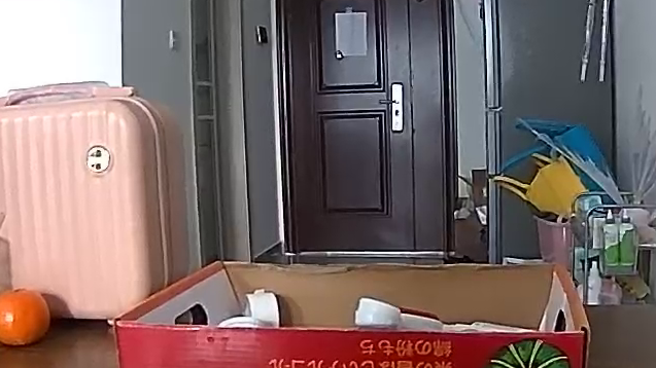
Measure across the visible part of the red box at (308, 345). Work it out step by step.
Actual size: about 32.1 cm
Edges: (117, 345), (586, 347)
Size in pixels = sqrt((586 - 117)^2 + (347 - 345)^2) = 469 px
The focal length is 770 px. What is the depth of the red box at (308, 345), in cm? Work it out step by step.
Distance from the camera = focal length * actual size / size in pixels = 770 * 32.1 / 469 = 52.7 cm
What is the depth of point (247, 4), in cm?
445.9
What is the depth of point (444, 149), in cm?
496.4
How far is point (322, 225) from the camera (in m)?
5.18
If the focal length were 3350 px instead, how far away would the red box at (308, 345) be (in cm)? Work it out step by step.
Distance from the camera = focal length * actual size / size in pixels = 3350 * 32.1 / 469 = 229.3 cm
